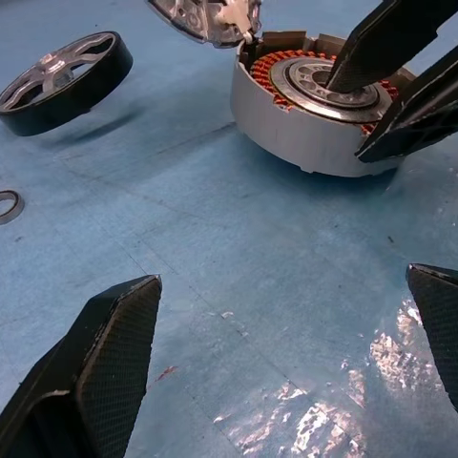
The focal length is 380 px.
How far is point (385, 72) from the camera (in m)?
0.161
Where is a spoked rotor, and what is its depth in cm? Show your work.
Position in the image: (63, 80)
Opposite edges: (9, 128), (121, 40)
Size in the image = sqrt((121 - 9)^2 + (128 - 40)^2) = 142 px
True size: about 8.1 cm
Distance from the camera = focal length * true size / size in the image = 380 * 8.1 / 142 = 21.7 cm
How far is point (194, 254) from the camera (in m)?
0.156
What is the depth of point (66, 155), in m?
0.204
